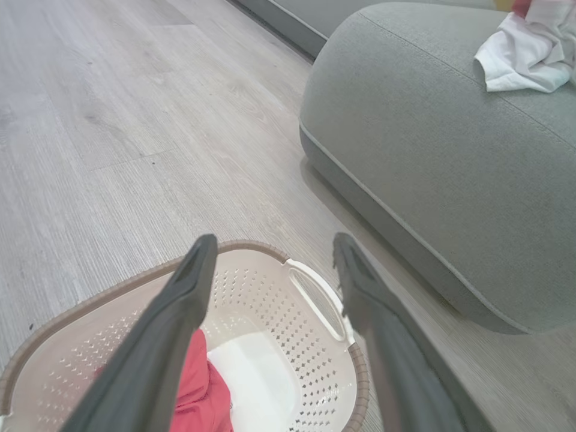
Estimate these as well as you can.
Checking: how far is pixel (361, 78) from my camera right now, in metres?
approx. 0.474 m
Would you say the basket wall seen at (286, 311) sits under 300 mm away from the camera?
nope
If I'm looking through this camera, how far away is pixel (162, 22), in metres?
approx. 1.027 m
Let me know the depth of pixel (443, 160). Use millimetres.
approx. 422 mm
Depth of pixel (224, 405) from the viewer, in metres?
approx. 0.353 m
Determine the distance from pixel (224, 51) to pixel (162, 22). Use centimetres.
approx. 26.8 cm
